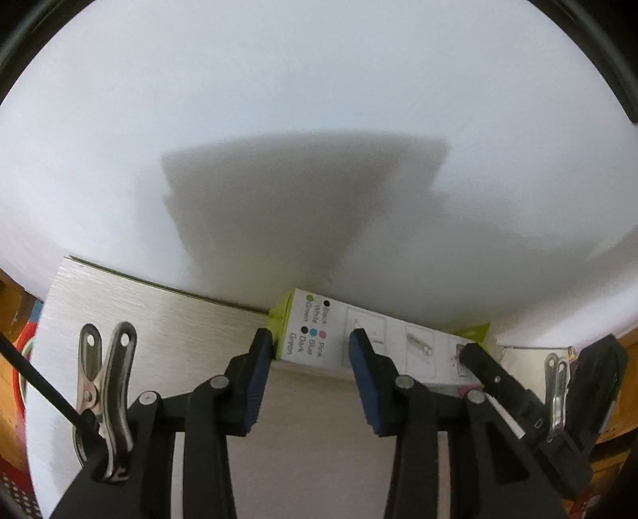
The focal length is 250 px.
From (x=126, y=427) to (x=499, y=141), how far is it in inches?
6.58

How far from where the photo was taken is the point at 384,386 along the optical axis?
8.7cm

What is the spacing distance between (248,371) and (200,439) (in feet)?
0.13

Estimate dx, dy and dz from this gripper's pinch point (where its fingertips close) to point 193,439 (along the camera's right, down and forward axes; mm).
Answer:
(-33, 14, -78)

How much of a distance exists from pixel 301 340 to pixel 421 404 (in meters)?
0.07

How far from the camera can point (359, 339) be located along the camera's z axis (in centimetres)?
11.5

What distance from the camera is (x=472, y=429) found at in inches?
2.08

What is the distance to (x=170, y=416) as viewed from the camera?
0.217 feet

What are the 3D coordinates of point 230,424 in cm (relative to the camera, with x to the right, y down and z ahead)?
(-2.7, 5.1, 6.8)

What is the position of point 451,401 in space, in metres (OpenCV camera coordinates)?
(0.054, 0.049, 0.072)

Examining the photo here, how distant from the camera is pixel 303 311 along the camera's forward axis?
133 millimetres

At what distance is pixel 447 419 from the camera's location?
65 mm

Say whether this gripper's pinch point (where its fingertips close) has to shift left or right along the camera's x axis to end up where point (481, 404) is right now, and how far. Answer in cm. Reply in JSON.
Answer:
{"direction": "right", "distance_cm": 6.4}

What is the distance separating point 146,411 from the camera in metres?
0.06

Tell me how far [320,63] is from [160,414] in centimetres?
12.5

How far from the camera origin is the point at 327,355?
0.13 metres

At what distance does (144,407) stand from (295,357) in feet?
0.26

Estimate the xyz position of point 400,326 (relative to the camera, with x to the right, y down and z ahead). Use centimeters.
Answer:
(6.2, 3.7, 15.7)

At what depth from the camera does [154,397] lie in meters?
0.07

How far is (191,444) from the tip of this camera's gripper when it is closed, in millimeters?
88
